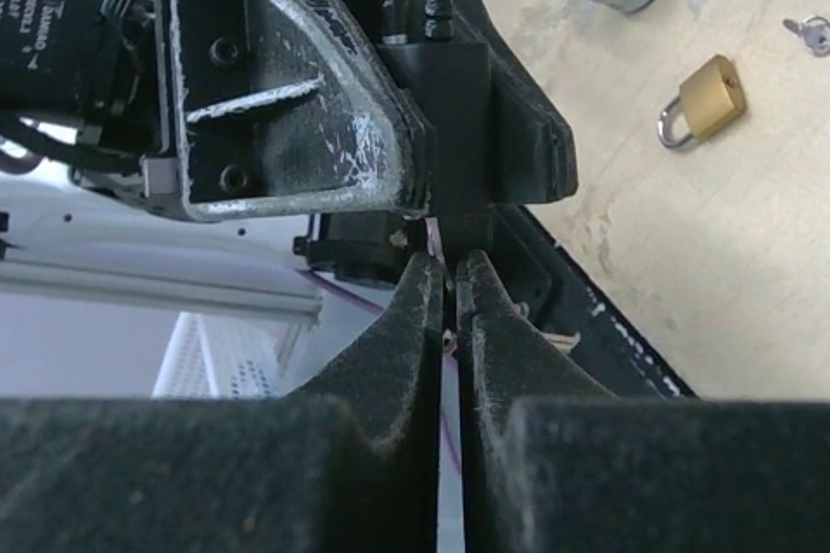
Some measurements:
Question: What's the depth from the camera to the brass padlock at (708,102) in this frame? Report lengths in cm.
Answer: Approximately 40.5 centimeters.

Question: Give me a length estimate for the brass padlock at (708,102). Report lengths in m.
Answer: Approximately 0.058 meters.

